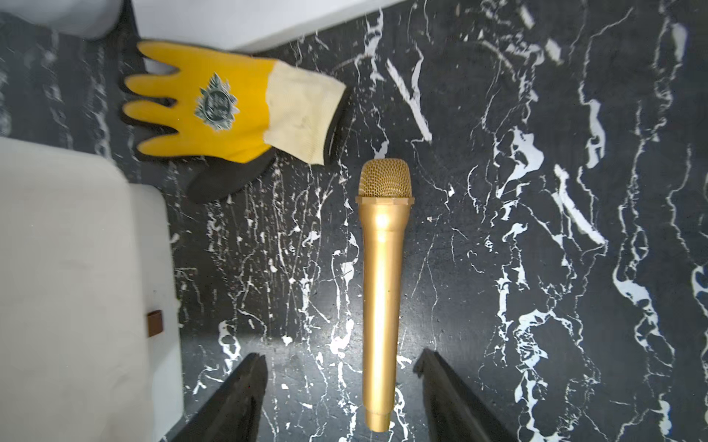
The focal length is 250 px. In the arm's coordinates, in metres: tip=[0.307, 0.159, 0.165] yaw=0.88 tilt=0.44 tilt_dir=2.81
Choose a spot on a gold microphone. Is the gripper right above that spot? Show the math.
Gold microphone: pixel (382, 286)
Where the gripper would land: (368, 279)
Offset right in the picture ≈ 0.012 m
Offset up in the picture ≈ -0.005 m
Picture right, in the arm's axes = (cos(yaw), sin(yaw)) = (cos(0.88), sin(0.88)) = (0.637, 0.771)
Picture up, in the arm's axes = (-sin(yaw), cos(yaw)) = (-0.771, 0.637)
Move = offset right · picture right + offset up · picture up = 0.012 · (0.637, 0.771) + (-0.005) · (-0.771, 0.637) = (0.011, 0.006) m
Goal = tip + move = (0.307, 0.159) + (0.011, 0.006) = (0.318, 0.165) m
Length of the move = √(0.011² + 0.006²) = 0.013 m
Lined up (within 0.02 m)? 0.013 < 0.02, so yes
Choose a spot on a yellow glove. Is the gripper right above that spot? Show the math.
Yellow glove: pixel (214, 111)
Where the gripper would land: (368, 279)
Offset right in the picture ≈ -0.149 m
Offset up in the picture ≈ 0.144 m
Picture right, in the arm's axes = (cos(yaw), sin(yaw)) = (cos(0.88), sin(0.88)) = (0.637, 0.771)
Picture up, in the arm's axes = (-sin(yaw), cos(yaw)) = (-0.771, 0.637)
Move = offset right · picture right + offset up · picture up = -0.149 · (0.637, 0.771) + 0.144 · (-0.771, 0.637) = (-0.206, -0.023) m
Goal = tip + move = (0.307, 0.159) + (-0.206, -0.023) = (0.101, 0.136) m
Length of the move = √((-0.206)² + (-0.023)²) = 0.207 m
Lined up (within 0.02 m)? 0.207 ≥ 0.02, so no
